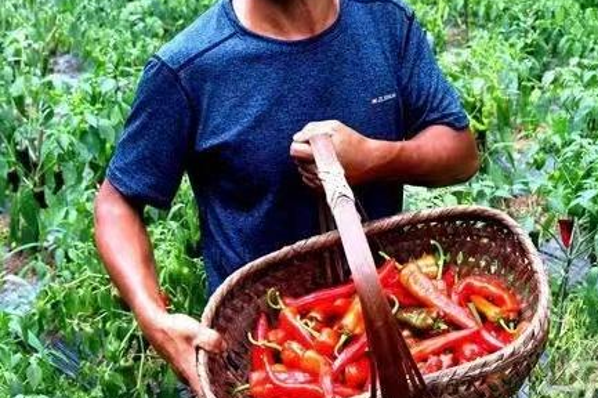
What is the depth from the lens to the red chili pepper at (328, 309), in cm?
206.8
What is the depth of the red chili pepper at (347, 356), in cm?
197.6
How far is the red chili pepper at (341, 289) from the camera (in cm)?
208.0
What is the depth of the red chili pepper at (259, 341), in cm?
204.7
